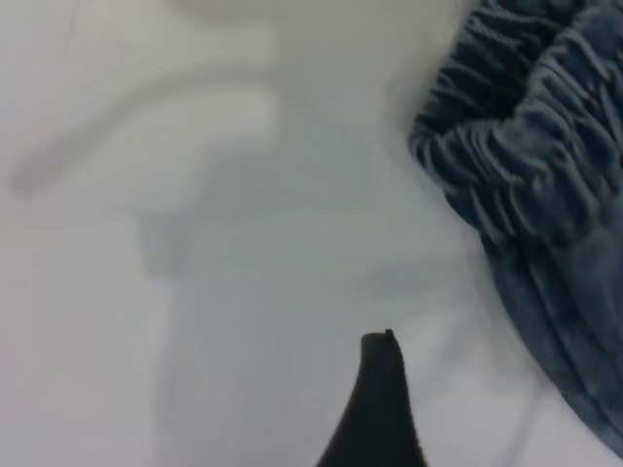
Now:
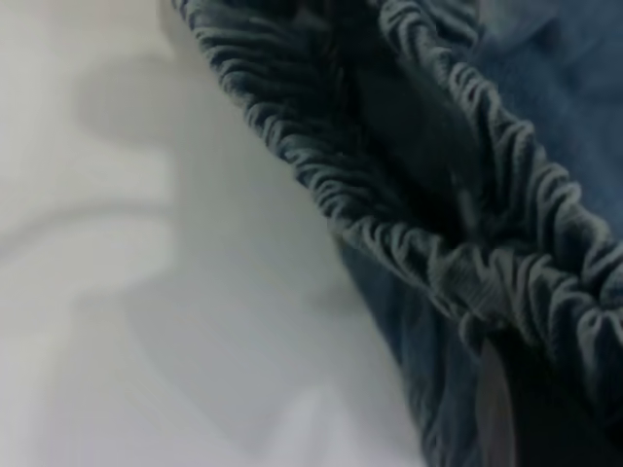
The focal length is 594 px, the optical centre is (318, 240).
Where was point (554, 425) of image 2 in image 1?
on the gripper
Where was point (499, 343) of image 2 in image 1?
on the gripper
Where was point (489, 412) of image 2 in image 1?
on the gripper
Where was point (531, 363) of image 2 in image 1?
on the gripper
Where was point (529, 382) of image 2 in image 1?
on the gripper
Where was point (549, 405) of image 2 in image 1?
on the gripper
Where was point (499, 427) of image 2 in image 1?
on the gripper
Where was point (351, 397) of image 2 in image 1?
out of view
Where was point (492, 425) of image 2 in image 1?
on the gripper
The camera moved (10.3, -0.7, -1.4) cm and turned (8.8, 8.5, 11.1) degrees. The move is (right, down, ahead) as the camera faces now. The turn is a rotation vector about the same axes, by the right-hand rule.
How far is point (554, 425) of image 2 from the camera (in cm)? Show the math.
Same point in image 1: it moves with the camera, so can't triangulate
Estimated depth ≈ 9.2 cm
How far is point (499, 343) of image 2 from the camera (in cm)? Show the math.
Same point in image 1: it moves with the camera, so can't triangulate
Estimated depth ≈ 12.1 cm
